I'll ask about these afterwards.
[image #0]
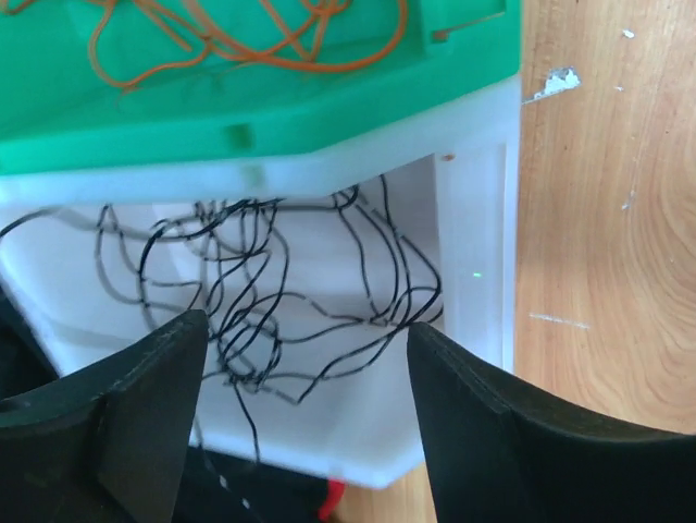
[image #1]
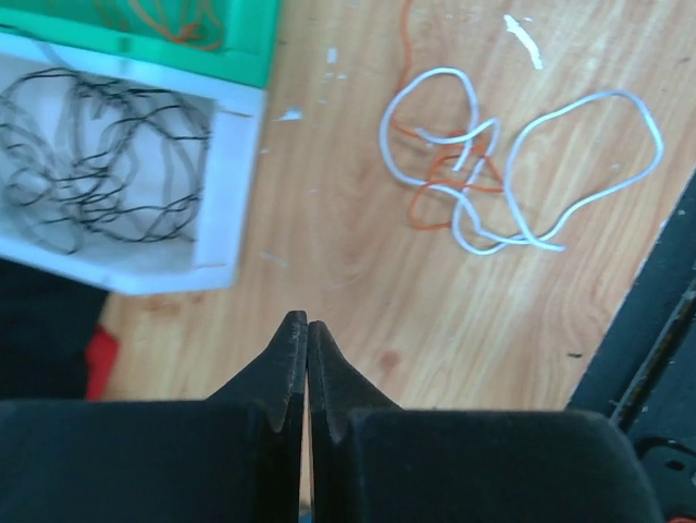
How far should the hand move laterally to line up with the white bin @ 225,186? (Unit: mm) 50 millimetres left.
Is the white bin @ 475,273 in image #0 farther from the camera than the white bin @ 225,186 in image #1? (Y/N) N.
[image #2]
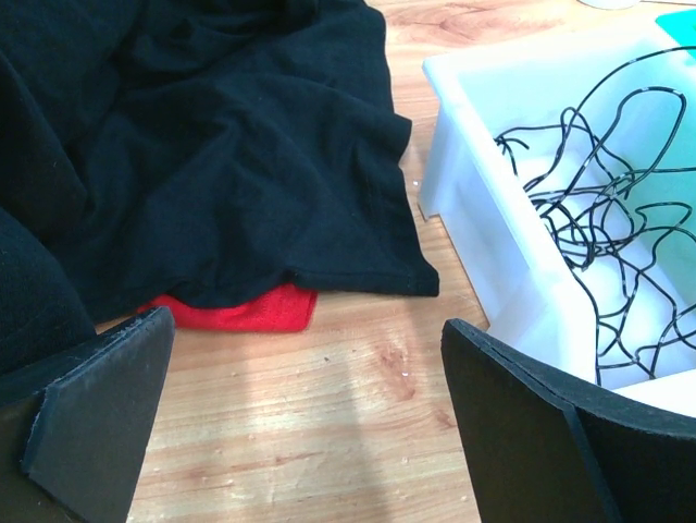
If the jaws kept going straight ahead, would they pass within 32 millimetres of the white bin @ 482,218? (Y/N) N.
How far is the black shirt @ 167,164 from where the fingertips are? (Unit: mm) 153 millimetres.
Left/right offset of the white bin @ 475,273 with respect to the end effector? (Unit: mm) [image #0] 53 millimetres right.
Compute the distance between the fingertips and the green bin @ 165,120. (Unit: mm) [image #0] 74 millimetres.
